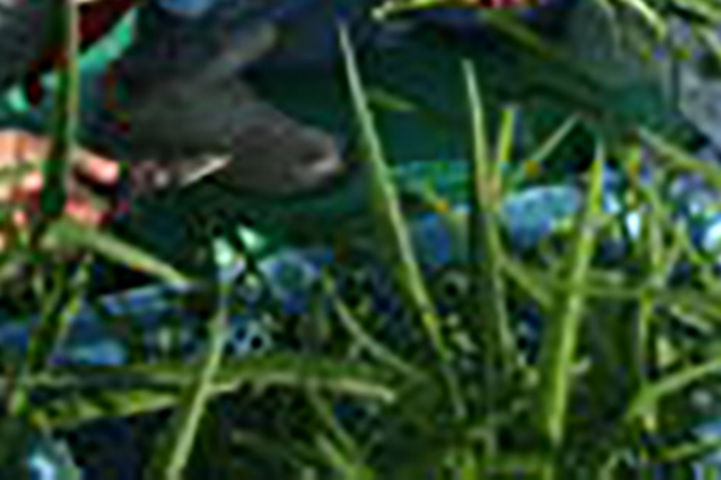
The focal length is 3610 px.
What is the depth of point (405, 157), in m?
5.05
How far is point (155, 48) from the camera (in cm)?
434.0
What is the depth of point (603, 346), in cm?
316.6
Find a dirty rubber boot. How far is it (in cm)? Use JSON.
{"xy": [206, 113], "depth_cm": 424.2}
